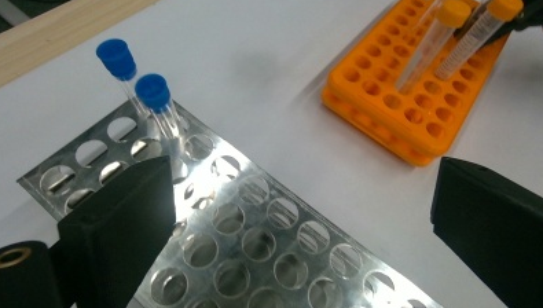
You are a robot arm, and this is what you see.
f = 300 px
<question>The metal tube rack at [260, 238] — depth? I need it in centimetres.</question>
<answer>17.6</answer>
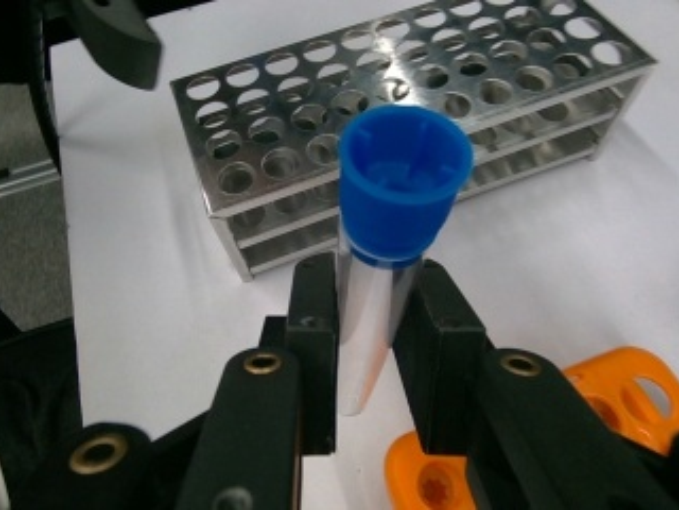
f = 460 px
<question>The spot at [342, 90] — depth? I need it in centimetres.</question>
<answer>24.7</answer>
